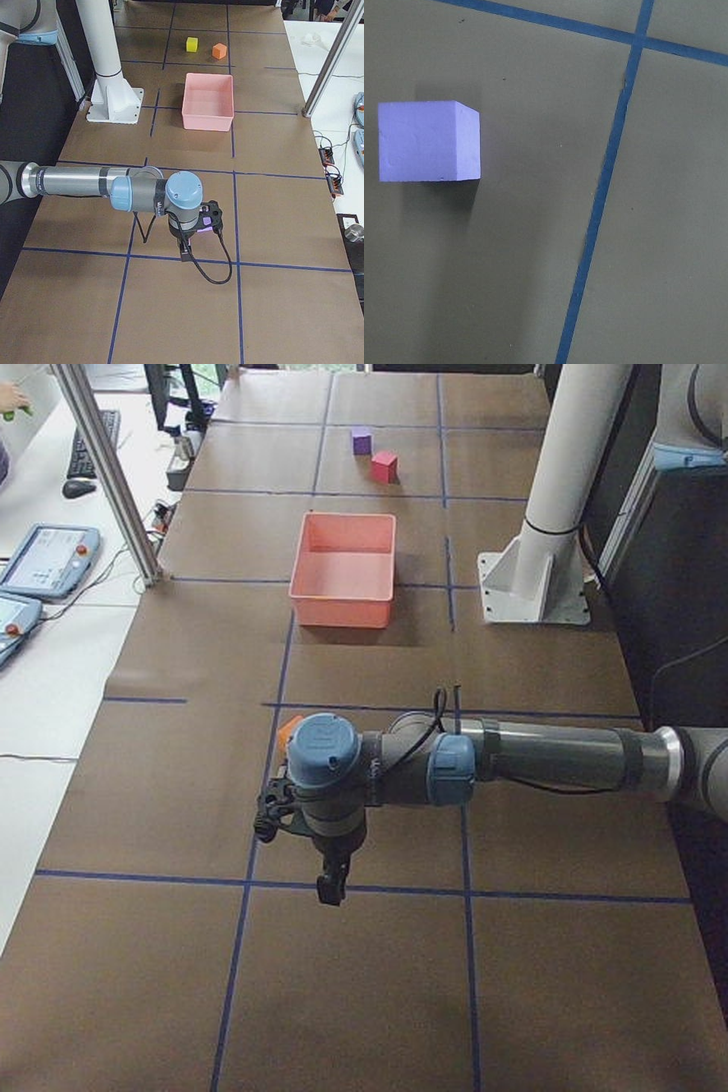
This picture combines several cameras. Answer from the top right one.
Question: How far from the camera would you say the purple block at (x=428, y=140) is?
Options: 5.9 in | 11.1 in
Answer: 11.1 in

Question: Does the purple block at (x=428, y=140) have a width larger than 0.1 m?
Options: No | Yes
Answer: No

